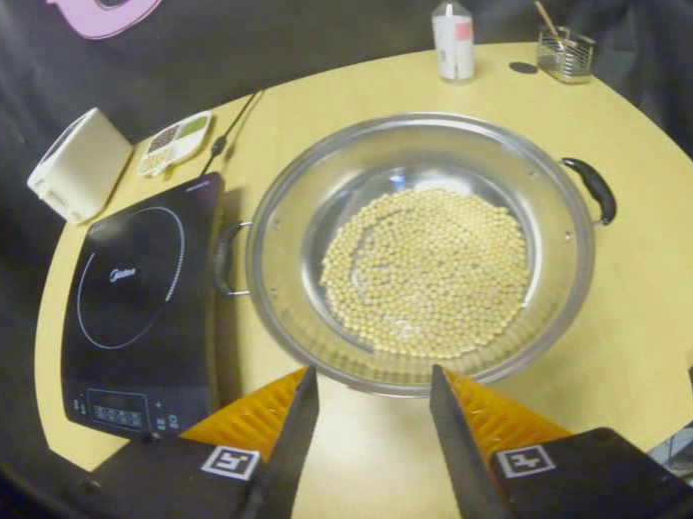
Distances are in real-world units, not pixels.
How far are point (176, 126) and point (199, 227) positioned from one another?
39.2cm

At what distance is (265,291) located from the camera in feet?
0.793

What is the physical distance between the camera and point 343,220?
0.326 meters

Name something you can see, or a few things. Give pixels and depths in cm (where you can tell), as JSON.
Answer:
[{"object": "beans", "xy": [424, 271], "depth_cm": 28.3}, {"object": "table", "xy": [663, 311]}, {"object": "induction cooktop", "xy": [133, 301], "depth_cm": 29.0}]

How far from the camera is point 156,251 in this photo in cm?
31.5

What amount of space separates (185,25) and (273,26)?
0.554 feet

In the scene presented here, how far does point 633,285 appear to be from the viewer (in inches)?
8.48

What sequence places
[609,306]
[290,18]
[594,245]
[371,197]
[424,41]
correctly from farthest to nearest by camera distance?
[424,41], [290,18], [371,197], [609,306], [594,245]

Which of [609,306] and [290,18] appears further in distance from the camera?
[290,18]

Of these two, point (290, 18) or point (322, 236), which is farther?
point (290, 18)

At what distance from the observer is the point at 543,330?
0.189m

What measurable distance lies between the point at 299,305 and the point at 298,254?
0.057 metres

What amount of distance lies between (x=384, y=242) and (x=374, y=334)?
10.1 centimetres

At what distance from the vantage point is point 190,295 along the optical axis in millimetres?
278

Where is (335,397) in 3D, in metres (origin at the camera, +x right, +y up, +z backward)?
(-0.011, -0.137, -0.257)

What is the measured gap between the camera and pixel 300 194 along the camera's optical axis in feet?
0.969

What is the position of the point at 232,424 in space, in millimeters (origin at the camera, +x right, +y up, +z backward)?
(-41, -66, -94)

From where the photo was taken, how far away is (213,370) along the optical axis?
24.6 cm
